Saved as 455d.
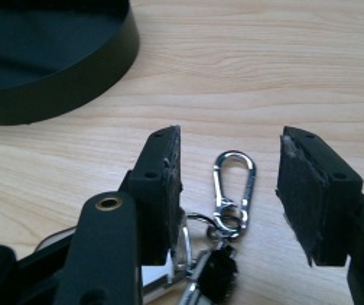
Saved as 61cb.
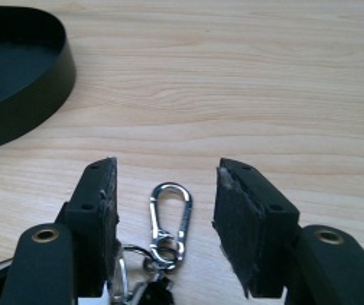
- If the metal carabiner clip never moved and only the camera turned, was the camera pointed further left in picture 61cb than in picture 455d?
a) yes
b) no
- b
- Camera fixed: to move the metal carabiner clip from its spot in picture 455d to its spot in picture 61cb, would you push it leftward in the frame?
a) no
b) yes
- b
